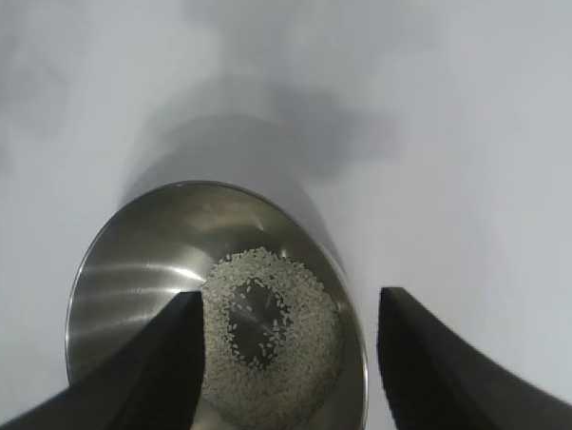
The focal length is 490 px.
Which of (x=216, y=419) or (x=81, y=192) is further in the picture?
(x=81, y=192)

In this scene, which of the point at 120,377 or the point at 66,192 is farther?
the point at 66,192

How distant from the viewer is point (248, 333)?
1.186 ft

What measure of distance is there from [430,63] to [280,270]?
7.07 inches

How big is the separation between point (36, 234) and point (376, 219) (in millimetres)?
316

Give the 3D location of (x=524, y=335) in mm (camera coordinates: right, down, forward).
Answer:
(148, 75, 309)

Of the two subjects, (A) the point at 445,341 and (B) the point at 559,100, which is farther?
(B) the point at 559,100

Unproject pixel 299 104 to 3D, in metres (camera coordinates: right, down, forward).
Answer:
(0.011, -0.085, 0.370)

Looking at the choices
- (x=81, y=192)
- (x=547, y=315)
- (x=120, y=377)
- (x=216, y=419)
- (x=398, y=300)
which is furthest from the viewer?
(x=81, y=192)

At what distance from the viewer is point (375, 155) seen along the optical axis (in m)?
0.347

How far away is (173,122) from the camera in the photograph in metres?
0.409

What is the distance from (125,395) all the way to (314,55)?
33.2 cm

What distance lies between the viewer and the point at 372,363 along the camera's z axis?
0.338 m

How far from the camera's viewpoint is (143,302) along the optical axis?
1.139 ft

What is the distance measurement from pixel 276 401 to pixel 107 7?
0.370 m

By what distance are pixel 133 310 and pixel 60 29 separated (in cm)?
29.2

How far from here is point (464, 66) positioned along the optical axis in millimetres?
330

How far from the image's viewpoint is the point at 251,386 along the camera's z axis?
355 millimetres

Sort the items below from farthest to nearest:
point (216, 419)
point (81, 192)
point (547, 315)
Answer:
point (81, 192)
point (216, 419)
point (547, 315)

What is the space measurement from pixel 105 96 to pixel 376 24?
0.804 feet

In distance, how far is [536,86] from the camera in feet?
1.033

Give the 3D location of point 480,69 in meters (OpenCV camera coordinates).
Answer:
(0.130, -0.097, 0.327)

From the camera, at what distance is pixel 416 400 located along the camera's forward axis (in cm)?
9.5
